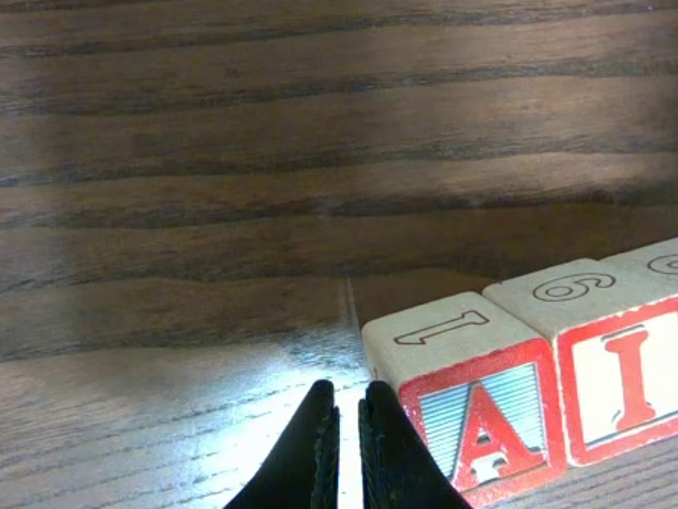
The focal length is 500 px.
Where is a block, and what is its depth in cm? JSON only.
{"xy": [611, 316], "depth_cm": 9.2}
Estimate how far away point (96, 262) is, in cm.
10.0
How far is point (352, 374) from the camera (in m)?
0.12
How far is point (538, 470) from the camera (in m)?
0.09
